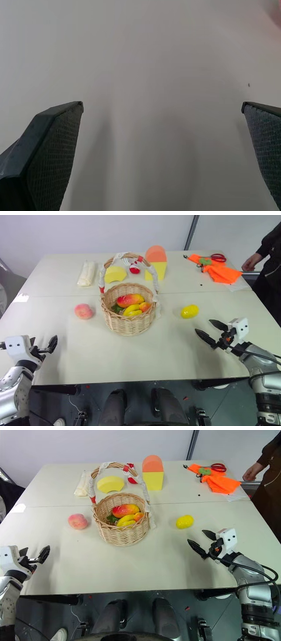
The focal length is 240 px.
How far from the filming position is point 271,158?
0.081 metres

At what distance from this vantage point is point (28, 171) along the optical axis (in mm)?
59

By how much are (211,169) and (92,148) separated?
0.058 meters

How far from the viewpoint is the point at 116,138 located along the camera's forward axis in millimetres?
125

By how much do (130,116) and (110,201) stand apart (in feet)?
0.151

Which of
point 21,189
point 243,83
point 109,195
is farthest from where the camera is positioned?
point 243,83

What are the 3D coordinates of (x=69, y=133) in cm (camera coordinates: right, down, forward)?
(-2.6, 1.0, 8.8)

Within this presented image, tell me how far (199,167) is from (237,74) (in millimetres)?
72

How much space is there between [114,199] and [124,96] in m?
0.060

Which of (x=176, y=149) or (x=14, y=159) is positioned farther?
(x=176, y=149)

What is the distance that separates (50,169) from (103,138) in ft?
0.184

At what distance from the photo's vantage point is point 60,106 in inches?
3.61

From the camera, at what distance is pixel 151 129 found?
0.128 m

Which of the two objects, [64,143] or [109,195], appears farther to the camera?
[109,195]

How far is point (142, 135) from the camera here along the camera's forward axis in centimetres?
12.6

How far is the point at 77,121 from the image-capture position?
99 millimetres

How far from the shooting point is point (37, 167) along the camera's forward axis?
0.207 ft

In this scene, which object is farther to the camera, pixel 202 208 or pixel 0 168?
pixel 202 208

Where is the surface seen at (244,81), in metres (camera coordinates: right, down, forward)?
(0.064, -0.015, 0.147)

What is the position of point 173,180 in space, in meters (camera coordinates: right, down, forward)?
(0.015, 0.034, 0.110)

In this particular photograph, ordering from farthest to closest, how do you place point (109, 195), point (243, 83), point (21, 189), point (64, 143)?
point (243, 83) > point (109, 195) > point (64, 143) > point (21, 189)

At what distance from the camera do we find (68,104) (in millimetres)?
97

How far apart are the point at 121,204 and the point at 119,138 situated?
32 mm
